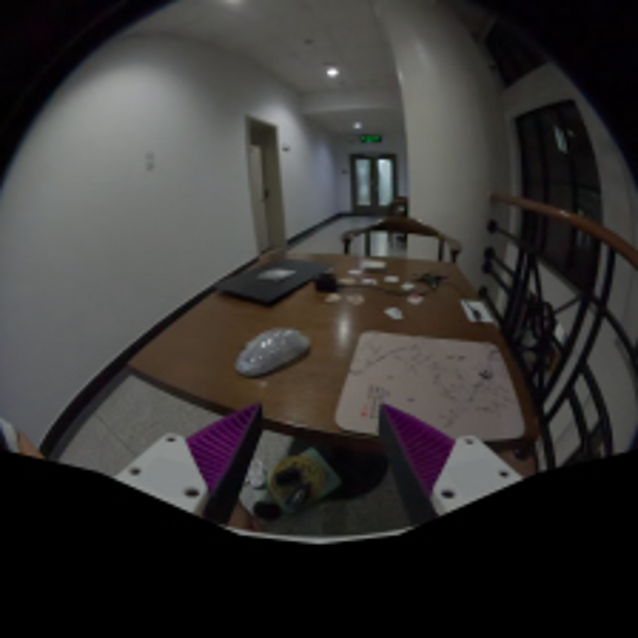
### So how far away from us is the point at [451, 135] in this picture? Use centimetres.
109.3 centimeters

### So how far away from us is the point at [257, 365] in this picture? Use centimetres.
36.2 centimeters

### The point at [303, 254] from the point at [143, 303], distance? Use centimetres.
153.6 centimeters

